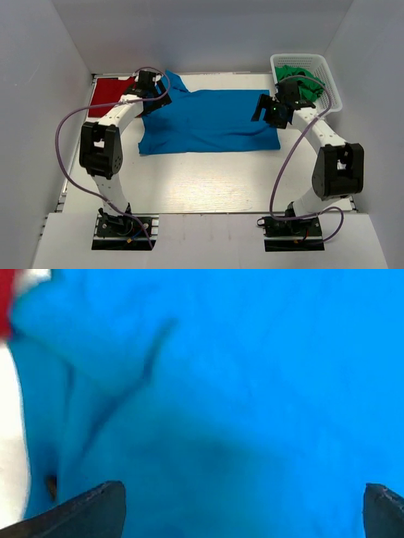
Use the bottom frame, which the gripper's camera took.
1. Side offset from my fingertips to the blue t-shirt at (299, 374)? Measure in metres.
right: 0.03 m
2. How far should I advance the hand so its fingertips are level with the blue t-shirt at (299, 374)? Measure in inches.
4 in
